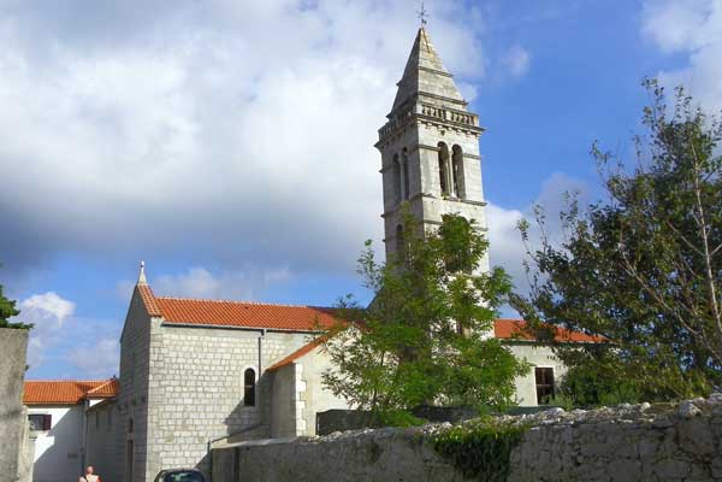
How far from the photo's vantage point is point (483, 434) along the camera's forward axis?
28.8ft

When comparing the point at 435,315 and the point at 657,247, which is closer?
the point at 657,247

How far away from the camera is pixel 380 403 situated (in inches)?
728

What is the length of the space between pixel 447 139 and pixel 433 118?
1226mm

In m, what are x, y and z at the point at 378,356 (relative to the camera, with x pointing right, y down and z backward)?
(0.52, 3.40, -19.38)

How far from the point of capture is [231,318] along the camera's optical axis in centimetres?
2867

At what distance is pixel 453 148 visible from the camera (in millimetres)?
32875

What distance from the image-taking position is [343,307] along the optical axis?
68.8 ft

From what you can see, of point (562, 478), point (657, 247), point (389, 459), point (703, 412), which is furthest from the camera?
point (657, 247)

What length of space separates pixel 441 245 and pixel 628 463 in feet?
46.7

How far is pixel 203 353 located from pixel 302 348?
4.10 meters

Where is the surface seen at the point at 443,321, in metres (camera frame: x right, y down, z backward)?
(2.49, 2.42, -19.77)

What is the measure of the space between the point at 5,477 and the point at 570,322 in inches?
526

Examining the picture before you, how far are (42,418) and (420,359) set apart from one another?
29329 millimetres

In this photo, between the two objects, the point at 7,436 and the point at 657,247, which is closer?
the point at 7,436

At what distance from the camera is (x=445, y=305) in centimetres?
1950

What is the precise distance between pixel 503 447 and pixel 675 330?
8.98 metres

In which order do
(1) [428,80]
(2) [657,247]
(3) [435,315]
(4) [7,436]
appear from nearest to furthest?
(4) [7,436] < (2) [657,247] < (3) [435,315] < (1) [428,80]

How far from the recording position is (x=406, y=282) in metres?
20.2

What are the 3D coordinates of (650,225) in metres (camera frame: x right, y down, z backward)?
(5.39, -0.28, -12.20)

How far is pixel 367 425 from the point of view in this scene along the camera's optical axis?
19.0 metres

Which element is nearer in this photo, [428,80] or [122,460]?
[122,460]

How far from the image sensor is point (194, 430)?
26.0 metres
